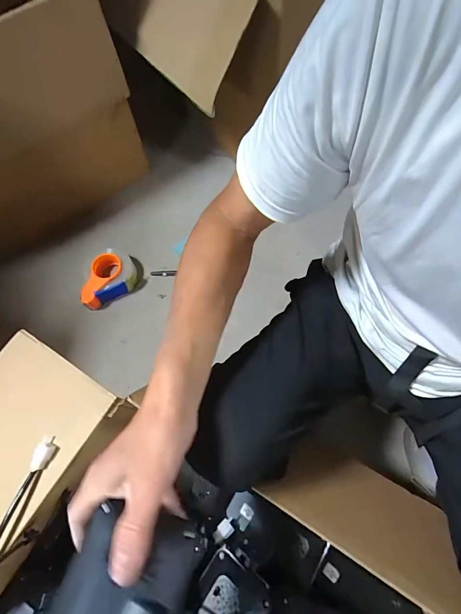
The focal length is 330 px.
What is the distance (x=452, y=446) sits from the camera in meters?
0.417

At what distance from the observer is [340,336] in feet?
1.491

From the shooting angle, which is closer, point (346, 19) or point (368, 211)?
point (346, 19)

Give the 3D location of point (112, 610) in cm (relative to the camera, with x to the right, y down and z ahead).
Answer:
(-8.7, 22.3, 24.2)

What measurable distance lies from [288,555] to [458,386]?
324 millimetres

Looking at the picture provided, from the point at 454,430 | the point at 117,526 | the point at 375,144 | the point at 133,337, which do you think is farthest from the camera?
the point at 133,337

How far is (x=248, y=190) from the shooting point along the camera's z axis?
32.4 cm

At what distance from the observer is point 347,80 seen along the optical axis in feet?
0.685

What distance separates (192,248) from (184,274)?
32 millimetres

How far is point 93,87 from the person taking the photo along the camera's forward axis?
90.9cm

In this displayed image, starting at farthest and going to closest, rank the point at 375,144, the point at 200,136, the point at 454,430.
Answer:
the point at 200,136 → the point at 454,430 → the point at 375,144

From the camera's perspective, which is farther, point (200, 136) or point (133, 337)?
point (200, 136)

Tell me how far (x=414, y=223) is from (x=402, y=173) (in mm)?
45

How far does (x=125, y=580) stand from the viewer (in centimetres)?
24.1

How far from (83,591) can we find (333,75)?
419 millimetres

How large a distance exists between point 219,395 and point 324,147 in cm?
26.1

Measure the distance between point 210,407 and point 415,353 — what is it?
0.272 m

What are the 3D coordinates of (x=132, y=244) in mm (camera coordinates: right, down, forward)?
(-331, -214, 1118)

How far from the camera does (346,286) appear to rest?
498 mm

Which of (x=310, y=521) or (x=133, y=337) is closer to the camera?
(x=310, y=521)

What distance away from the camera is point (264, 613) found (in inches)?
15.86

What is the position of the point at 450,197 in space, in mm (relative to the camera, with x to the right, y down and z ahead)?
(151, -75, 226)

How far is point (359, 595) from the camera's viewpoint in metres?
0.455
